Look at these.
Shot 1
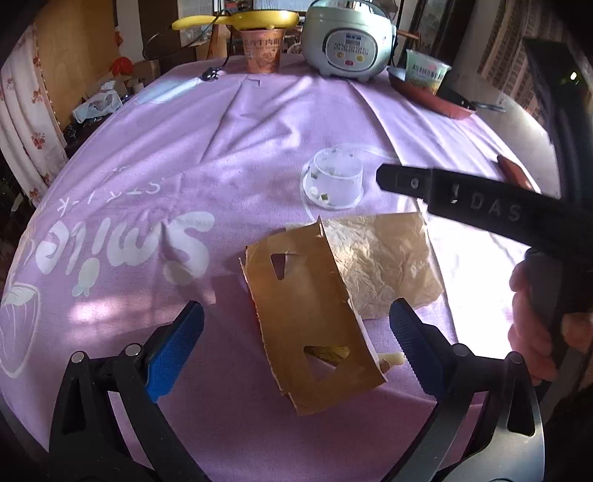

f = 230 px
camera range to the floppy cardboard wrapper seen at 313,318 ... 11.9 centimeters
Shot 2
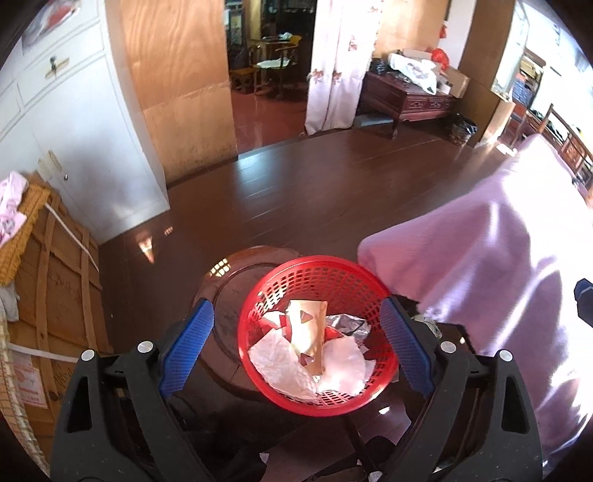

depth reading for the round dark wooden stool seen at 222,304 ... 42.5 centimeters
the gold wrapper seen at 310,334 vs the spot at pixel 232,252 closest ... The gold wrapper seen at 310,334
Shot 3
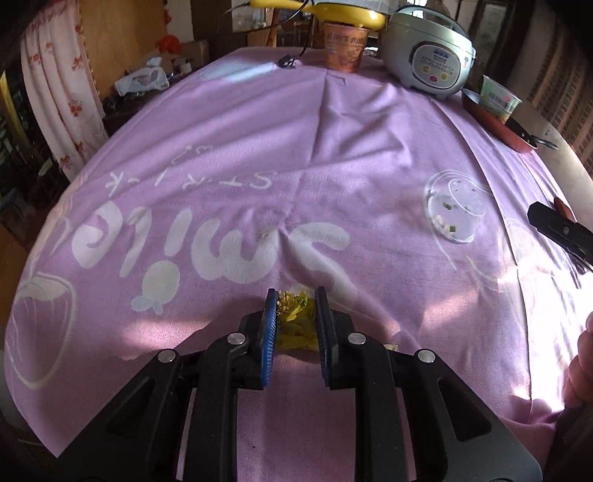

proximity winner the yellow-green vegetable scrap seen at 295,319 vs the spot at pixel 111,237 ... The yellow-green vegetable scrap seen at 295,319
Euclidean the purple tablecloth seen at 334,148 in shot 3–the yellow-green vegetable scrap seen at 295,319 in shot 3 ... 16.6 centimeters
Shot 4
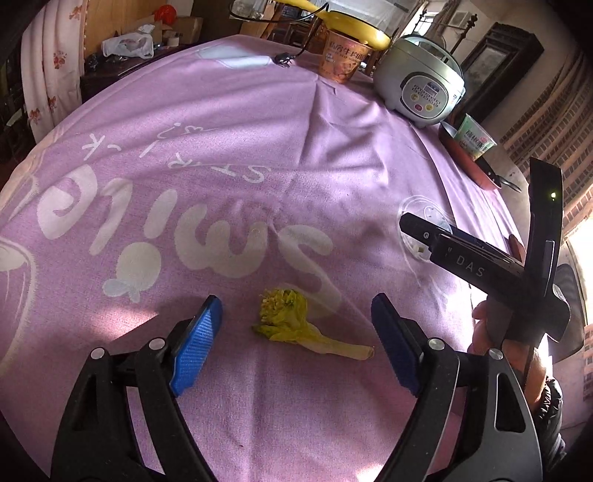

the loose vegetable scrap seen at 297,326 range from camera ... 12.0 centimeters
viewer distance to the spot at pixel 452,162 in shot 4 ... 40.2 centimeters
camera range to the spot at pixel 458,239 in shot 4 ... 12.5 centimeters
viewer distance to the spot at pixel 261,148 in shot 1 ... 23.0 centimeters
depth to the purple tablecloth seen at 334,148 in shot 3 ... 21.1 centimeters
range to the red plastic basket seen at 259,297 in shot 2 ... 27.8 centimeters
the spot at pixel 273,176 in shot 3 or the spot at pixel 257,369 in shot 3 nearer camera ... The spot at pixel 257,369 in shot 3
